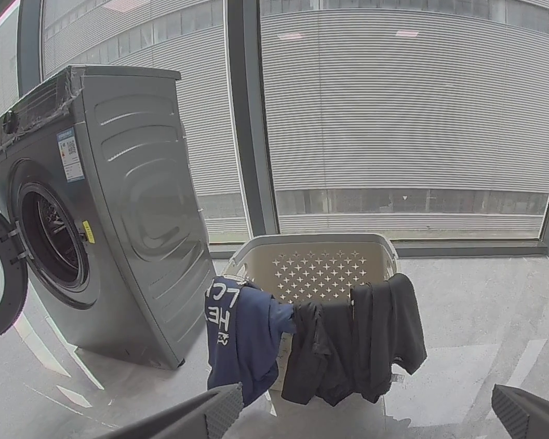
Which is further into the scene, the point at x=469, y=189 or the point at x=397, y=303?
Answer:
The point at x=469, y=189, by depth.
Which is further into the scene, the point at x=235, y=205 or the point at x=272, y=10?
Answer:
The point at x=235, y=205, by depth.
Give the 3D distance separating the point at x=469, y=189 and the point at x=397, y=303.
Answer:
It comes to 38.3 in.
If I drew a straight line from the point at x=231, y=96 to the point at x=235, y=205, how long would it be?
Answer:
Roughly 20.8 in.
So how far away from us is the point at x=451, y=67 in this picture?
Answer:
Somewhere near 35.4 in.
